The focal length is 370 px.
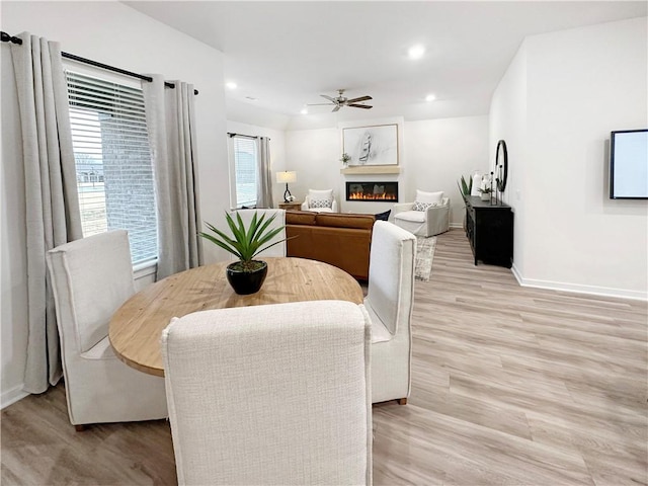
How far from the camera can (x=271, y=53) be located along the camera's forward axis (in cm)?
401

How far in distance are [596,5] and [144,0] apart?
3609 mm

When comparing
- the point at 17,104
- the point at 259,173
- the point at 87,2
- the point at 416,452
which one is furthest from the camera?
the point at 259,173

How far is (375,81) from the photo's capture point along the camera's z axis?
17.6ft

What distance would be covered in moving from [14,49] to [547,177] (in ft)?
14.5

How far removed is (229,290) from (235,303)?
233 millimetres

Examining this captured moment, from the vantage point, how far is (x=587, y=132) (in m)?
3.53

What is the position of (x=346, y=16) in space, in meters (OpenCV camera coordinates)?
(0.20, -1.94, 3.13)

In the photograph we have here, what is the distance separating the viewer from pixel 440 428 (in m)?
1.86

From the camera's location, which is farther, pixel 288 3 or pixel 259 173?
pixel 259 173

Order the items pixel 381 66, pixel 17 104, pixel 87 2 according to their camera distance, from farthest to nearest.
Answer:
pixel 381 66 > pixel 87 2 > pixel 17 104

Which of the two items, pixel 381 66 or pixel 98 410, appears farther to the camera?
pixel 381 66

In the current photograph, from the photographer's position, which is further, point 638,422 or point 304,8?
point 304,8

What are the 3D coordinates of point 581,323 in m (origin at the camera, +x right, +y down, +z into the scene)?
(2.16, 0.67, 3.05)

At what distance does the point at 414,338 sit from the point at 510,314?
1072 millimetres

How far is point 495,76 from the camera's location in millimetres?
5203

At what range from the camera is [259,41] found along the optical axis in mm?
3635

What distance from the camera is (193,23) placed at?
320cm

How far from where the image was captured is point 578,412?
6.43 ft

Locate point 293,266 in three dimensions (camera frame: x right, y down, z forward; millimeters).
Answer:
(-193, 149, 2287)

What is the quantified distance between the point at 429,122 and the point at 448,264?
14.0 feet

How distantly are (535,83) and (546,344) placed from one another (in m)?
2.60

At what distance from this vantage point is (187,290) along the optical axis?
189cm
